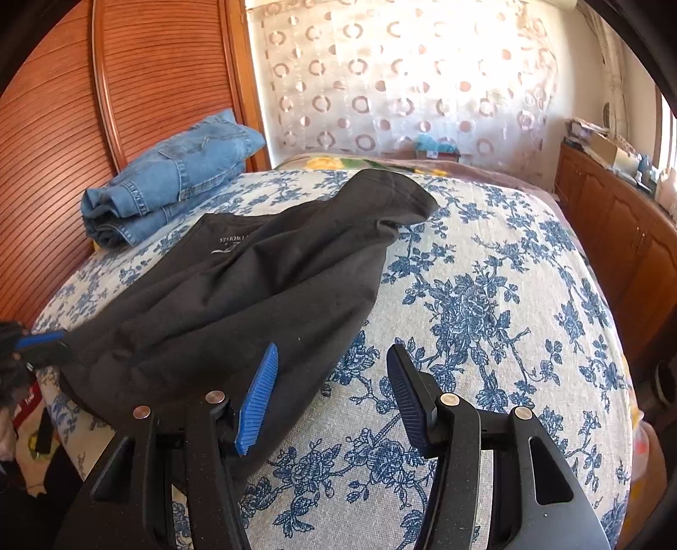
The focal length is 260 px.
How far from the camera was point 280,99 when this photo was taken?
70.78 inches

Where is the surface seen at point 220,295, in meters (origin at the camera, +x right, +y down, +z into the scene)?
(-0.076, 0.011, 0.168)

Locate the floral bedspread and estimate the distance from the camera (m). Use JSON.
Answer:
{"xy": [487, 296], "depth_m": 0.166}

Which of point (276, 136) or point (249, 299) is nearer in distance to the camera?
point (249, 299)

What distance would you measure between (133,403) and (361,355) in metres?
0.153

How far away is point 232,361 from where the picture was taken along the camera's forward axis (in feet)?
0.461

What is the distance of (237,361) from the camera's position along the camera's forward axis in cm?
14.0

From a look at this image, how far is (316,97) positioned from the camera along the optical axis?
1.709 metres

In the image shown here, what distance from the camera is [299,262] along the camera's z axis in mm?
172

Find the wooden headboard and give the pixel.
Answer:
(106, 106)

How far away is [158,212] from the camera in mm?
294

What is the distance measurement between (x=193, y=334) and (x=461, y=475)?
0.157 meters

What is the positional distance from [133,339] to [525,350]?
26.6 centimetres

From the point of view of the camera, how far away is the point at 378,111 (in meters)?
1.645

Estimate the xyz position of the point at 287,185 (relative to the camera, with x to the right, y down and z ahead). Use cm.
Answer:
(-6.4, -14.0, 36.2)

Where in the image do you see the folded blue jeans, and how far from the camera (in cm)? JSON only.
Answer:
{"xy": [169, 178], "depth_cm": 26.8}

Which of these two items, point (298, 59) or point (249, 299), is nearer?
point (249, 299)

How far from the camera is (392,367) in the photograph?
0.105m

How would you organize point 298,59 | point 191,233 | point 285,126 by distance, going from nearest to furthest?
point 191,233
point 298,59
point 285,126

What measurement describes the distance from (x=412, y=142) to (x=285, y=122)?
42.65 inches

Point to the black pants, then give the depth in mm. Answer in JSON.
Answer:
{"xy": [237, 296], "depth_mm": 171}
